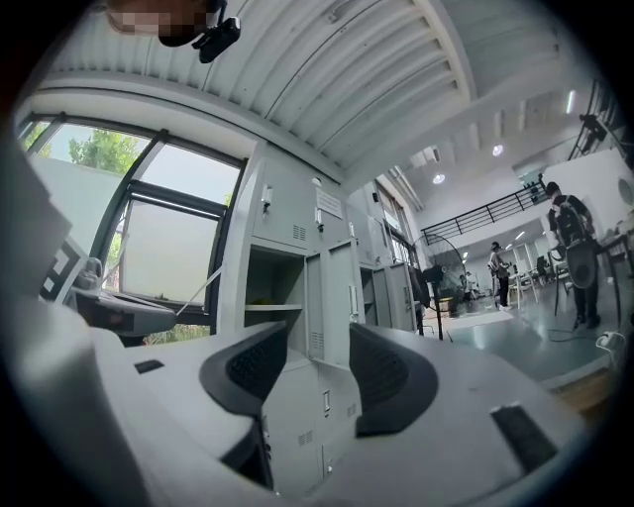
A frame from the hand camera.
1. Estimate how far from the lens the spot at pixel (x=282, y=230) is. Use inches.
roughly 24.3 inches
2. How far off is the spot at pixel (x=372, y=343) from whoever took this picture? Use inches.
roughly 2.7 inches
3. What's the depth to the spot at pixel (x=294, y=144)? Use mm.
roughly 1428 millimetres
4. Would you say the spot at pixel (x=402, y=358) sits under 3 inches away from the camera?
yes
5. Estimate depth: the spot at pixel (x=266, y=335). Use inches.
roughly 3.0 inches
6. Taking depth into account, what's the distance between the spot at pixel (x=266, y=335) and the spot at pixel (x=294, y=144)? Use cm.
roughly 183.0 centimetres
